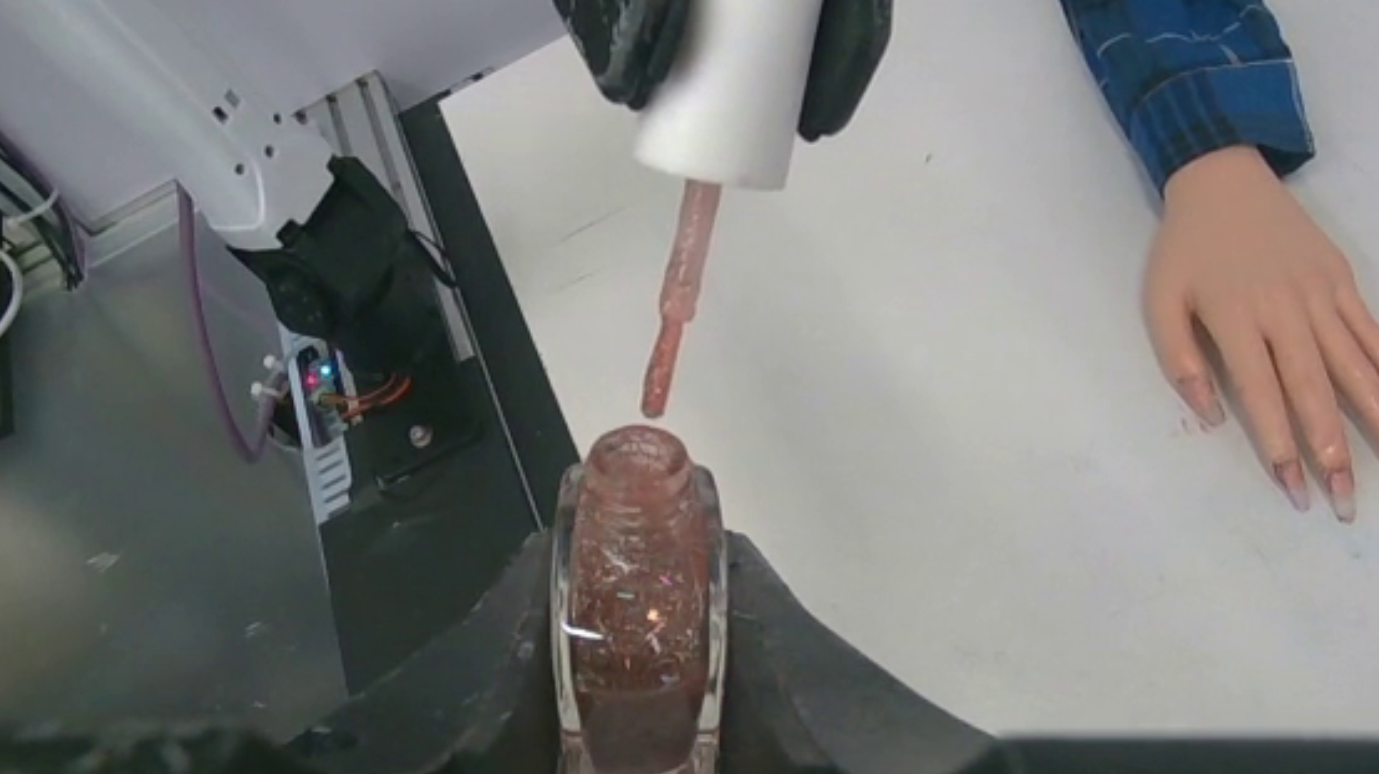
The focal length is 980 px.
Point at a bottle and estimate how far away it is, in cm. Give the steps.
Pixel: (643, 665)
Endpoints: (551, 612), (725, 612)
Size in the image = 725 − 551 = 174 px
Actual size ≈ 2.0 cm
Distance = focal length × actual size ÷ size in the image = 980 × 2.0 ÷ 174 = 11.3 cm
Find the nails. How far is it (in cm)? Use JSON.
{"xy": [1342, 491], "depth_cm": 42.1}
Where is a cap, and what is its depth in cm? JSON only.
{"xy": [752, 58], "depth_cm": 8.6}
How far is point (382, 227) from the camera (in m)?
0.54
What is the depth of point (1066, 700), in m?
0.42
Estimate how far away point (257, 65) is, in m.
0.79
